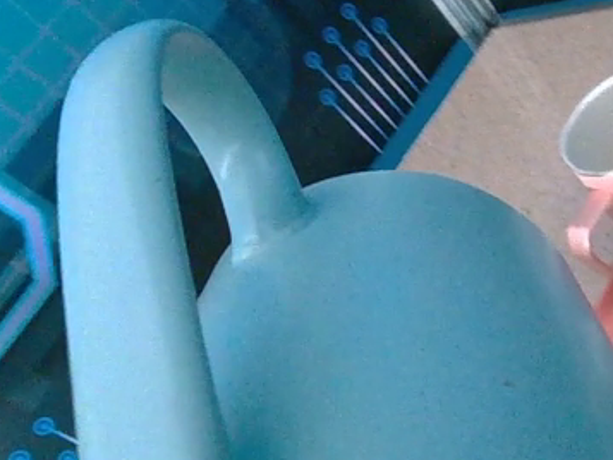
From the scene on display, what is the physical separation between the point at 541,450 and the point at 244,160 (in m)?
0.060

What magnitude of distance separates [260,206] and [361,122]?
708 millimetres

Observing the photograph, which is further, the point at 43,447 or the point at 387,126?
the point at 387,126

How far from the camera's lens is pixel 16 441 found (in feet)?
2.137

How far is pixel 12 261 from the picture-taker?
635 mm

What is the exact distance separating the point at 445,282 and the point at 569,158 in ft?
1.045

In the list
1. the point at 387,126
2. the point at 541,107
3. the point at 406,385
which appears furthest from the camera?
the point at 387,126

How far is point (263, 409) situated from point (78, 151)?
0.033 metres

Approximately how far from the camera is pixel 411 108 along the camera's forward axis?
824 mm

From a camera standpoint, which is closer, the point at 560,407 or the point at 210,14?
the point at 560,407

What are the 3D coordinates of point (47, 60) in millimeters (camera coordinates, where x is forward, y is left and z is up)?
(632, 227, 148)

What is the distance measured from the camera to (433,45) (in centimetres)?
83.3

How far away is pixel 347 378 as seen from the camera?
0.071m

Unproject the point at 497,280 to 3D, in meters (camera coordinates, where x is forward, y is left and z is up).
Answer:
(0.084, -0.024, -0.006)

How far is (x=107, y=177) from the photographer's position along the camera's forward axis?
0.070 m

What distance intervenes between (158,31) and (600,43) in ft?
2.050

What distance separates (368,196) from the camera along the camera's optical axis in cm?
10.0

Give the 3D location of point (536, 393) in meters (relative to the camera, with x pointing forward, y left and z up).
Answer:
(0.070, -0.025, -0.018)

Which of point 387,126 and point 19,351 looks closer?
point 19,351

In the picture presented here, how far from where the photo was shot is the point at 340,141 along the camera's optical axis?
78.4 cm

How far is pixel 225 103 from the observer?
0.100 m

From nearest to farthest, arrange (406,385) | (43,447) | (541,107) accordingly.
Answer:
(406,385), (541,107), (43,447)

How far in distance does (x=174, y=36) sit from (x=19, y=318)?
0.615 metres
